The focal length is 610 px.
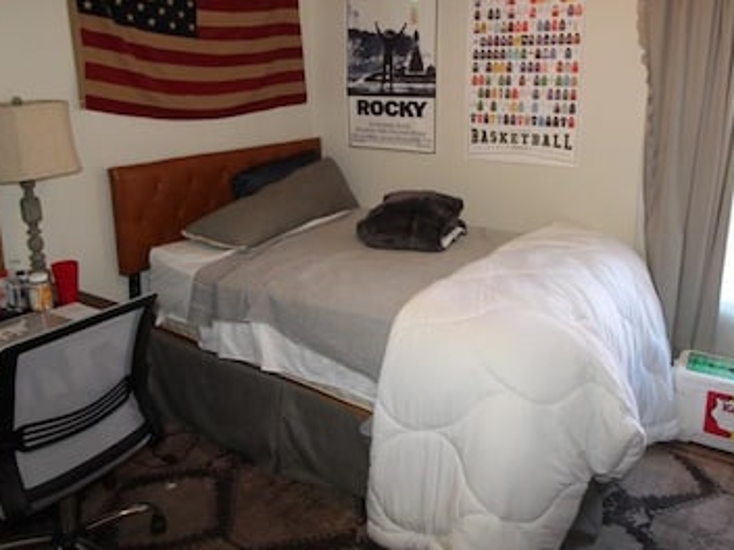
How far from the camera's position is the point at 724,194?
8.43 feet

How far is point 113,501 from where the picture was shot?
2505 mm

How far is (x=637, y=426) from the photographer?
179cm

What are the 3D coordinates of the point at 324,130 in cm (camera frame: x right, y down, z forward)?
(-27, -93, 384)

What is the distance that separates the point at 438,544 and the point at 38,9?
8.17 ft

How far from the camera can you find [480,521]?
5.90 ft

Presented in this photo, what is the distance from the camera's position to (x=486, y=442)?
69.9 inches

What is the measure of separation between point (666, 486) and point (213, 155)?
8.41 ft

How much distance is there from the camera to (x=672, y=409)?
2612 mm

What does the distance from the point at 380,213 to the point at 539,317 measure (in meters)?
1.19

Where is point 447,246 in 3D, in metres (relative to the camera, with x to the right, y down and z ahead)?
(0.38, -0.14, 2.84)

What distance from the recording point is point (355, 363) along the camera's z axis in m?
2.17

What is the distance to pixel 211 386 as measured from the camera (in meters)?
2.67

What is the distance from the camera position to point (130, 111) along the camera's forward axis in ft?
9.27

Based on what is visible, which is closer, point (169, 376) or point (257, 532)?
point (257, 532)

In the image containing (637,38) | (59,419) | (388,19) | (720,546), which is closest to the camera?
(59,419)

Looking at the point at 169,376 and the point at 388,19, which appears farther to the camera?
the point at 388,19

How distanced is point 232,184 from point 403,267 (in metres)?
1.22

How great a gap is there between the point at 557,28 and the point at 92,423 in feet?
8.47

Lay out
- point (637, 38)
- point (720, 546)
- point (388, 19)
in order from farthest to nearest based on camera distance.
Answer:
point (388, 19), point (637, 38), point (720, 546)

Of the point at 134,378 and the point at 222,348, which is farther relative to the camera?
the point at 222,348

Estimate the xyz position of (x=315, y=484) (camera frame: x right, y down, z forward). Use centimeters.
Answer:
(-19, 81, 251)

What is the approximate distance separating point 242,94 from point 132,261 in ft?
3.56
